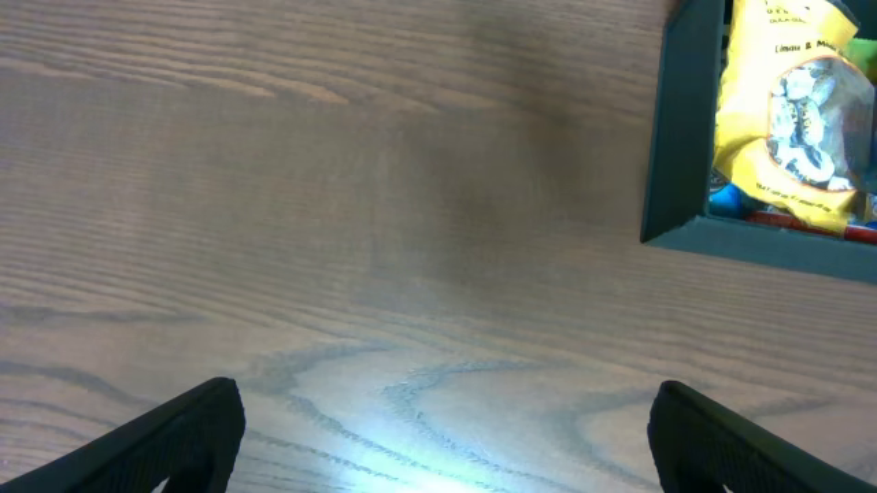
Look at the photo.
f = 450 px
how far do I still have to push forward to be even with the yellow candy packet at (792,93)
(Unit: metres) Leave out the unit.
0.205
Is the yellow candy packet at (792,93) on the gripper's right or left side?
right
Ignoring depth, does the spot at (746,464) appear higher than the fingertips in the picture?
no
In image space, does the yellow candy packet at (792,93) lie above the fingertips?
yes
